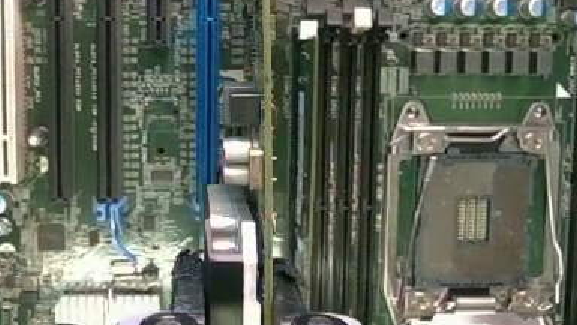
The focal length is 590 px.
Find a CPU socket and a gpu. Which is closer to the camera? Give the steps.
CPU socket: at (475, 208), depth ≈ 25.6 cm
Gpu: at (233, 268), depth ≈ 12.9 cm
Depths: 12.9 < 25.6
Closer to the camera: gpu
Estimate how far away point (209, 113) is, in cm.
24.7
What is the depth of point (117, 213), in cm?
24.1
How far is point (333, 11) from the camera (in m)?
0.231
